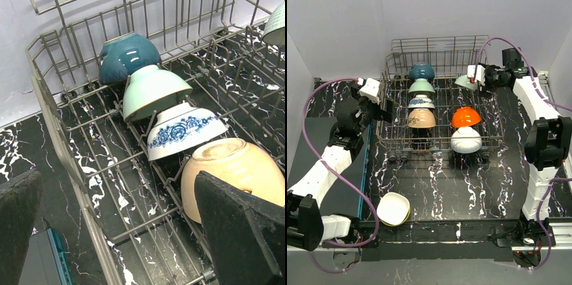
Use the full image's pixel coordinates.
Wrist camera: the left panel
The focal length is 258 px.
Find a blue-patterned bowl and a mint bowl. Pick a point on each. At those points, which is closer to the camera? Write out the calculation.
Blue-patterned bowl: pixel (184, 127), depth ≈ 32.0 cm
Mint bowl: pixel (152, 89), depth ≈ 37.2 cm
Compare the depths: 32.0 < 37.2
Closer: blue-patterned bowl
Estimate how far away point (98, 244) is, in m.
0.247
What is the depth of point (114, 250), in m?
0.364
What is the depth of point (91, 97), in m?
0.538
